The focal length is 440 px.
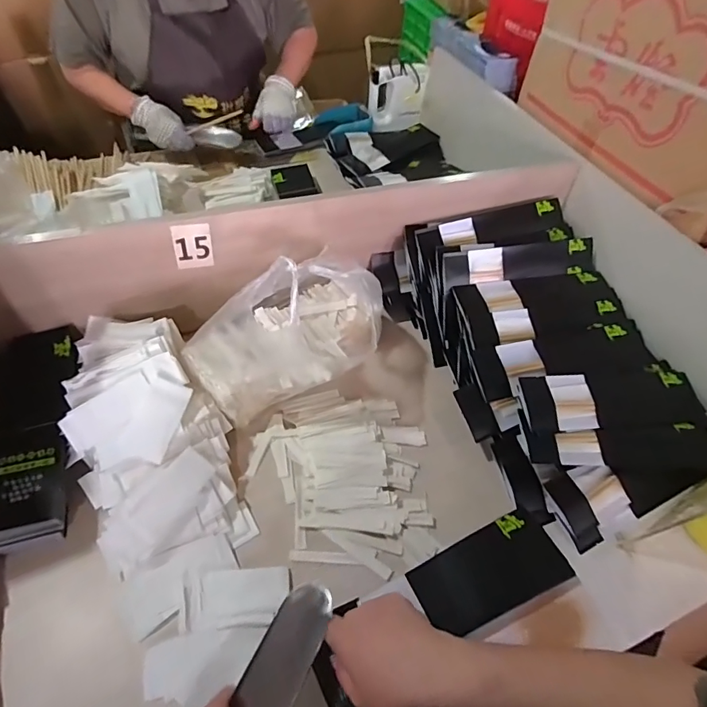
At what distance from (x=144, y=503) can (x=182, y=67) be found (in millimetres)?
946

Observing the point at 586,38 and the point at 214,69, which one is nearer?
the point at 586,38

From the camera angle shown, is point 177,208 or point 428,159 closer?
point 177,208

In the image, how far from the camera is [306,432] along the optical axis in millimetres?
602

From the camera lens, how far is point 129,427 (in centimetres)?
50.2

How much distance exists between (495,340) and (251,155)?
72.7cm

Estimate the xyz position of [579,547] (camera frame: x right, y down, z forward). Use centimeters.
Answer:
(27.5, 23.5, 53.8)

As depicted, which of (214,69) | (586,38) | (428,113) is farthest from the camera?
(428,113)

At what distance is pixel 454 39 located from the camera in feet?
3.33

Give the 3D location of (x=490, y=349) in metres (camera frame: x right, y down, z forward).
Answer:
(0.190, -0.005, 0.617)

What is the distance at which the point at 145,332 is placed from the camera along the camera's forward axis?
564 millimetres

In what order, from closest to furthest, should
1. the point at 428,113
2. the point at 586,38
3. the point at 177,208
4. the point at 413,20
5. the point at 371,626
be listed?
the point at 371,626 < the point at 586,38 < the point at 177,208 < the point at 428,113 < the point at 413,20

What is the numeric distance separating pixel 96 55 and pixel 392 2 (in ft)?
5.57

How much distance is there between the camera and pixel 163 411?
1.675 feet

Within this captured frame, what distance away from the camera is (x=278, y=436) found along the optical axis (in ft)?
1.99

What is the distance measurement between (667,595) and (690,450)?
0.19 meters

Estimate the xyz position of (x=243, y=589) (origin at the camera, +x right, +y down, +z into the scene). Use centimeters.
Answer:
(-12.0, 25.7, 48.5)

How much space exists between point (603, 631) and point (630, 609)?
4.4 centimetres

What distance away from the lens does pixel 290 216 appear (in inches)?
25.21

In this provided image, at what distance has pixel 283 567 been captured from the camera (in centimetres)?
50.7

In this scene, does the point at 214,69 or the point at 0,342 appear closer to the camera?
the point at 0,342

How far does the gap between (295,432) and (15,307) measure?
404 millimetres

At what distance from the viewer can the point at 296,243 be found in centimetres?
67.2
